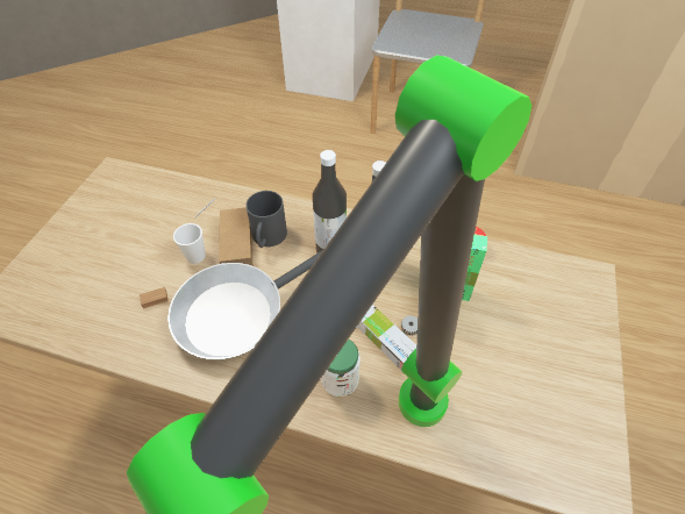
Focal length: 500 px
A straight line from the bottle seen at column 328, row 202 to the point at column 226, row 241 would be 11.5 in long.
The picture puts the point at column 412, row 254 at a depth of 47.9 in.
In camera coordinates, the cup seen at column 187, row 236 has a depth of 46.9 in.
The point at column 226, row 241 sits 46.7 in from the camera.
